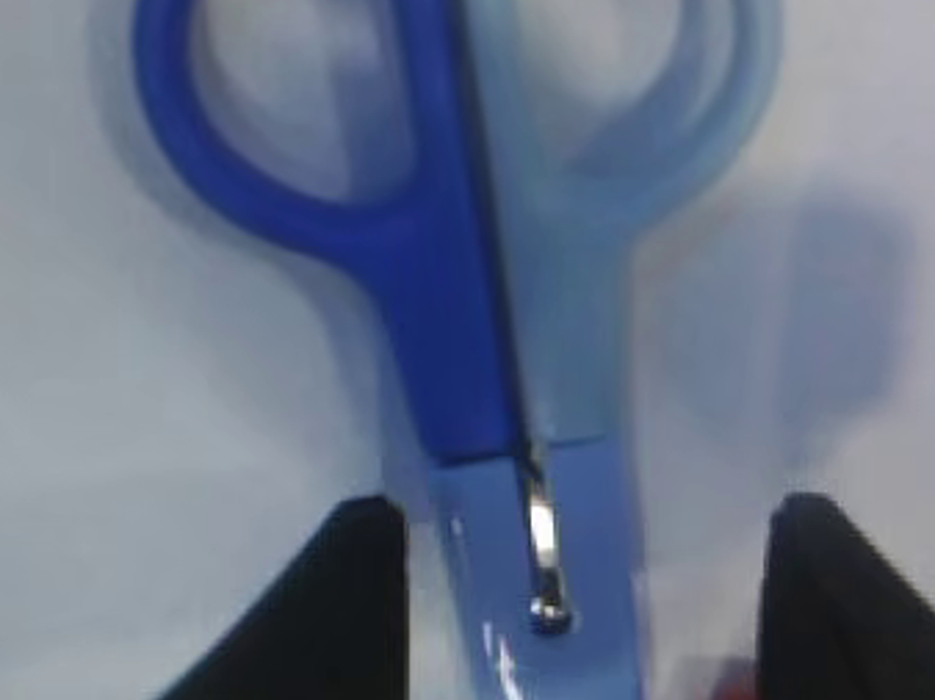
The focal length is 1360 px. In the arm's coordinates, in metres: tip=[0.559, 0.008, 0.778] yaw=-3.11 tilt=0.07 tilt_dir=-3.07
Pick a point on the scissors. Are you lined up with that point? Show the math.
Scissors: pixel (491, 264)
Where the gripper would land: (581, 535)
Offset right in the picture ≈ -0.008 m
Offset up in the picture ≈ 0.028 m
Picture right, in the arm's axes = (cos(yaw), sin(yaw)) = (cos(-3.11), sin(-3.11)) = (-1.000, -0.032)
Picture up, in the arm's axes = (-sin(yaw), cos(yaw)) = (0.032, -1.000)
Move = offset right × picture right + offset up × picture up = -0.008 × (-1.000, -0.032) + 0.028 × (0.032, -1.000) = (0.009, -0.028) m
Goal = tip + move = (0.559, 0.008) + (0.009, -0.028) = (0.568, -0.020) m
Length of the move = √(0.009² + (-0.028)²) = 0.029 m
Lined up (within 0.02 m)? 0.029 ≥ 0.02, so no
